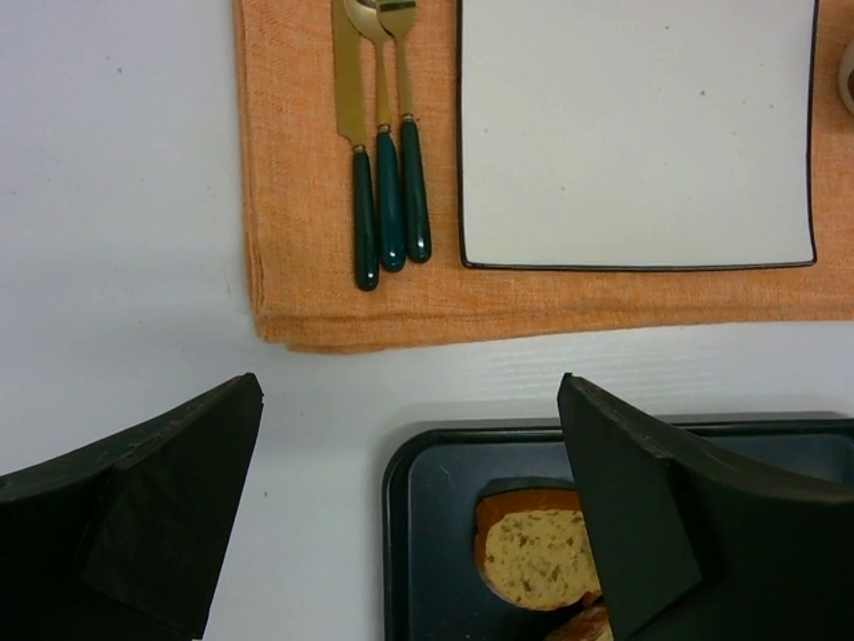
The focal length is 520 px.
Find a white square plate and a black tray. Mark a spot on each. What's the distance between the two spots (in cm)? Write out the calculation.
White square plate: pixel (635, 132), depth: about 31.5 cm
Black tray: pixel (441, 473), depth: about 34.1 cm
Difference across the image: about 24.4 cm
Depth difference = 34.1 - 31.5 = 2.6 cm
Distance = sqrt(difference across the image^2 + depth difference^2) = sqrt(24.4^2 + 2.6^2) = 24.5 cm
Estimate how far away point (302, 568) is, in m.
0.343
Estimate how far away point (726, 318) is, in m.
0.336
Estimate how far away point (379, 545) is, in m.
0.344
